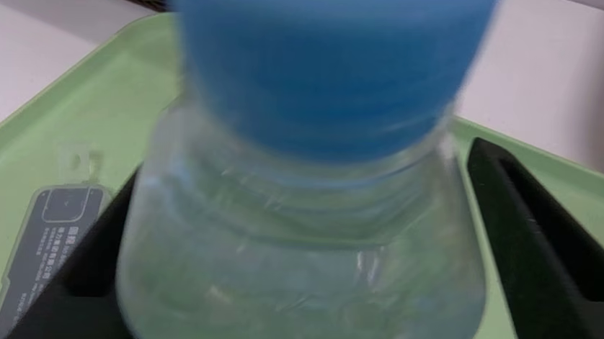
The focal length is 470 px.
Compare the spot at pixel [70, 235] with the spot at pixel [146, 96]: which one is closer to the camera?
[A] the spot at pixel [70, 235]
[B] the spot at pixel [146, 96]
[A] the spot at pixel [70, 235]
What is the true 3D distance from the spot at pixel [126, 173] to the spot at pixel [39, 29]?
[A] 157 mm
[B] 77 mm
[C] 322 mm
[A] 157 mm
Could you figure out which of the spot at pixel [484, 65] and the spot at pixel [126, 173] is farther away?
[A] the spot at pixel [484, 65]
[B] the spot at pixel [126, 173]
[A] the spot at pixel [484, 65]
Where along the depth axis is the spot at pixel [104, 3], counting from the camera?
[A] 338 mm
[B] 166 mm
[A] 338 mm
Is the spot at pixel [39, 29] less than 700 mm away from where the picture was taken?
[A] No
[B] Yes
[B] Yes
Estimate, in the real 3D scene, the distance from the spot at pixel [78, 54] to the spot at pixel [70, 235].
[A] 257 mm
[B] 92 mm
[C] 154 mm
[C] 154 mm
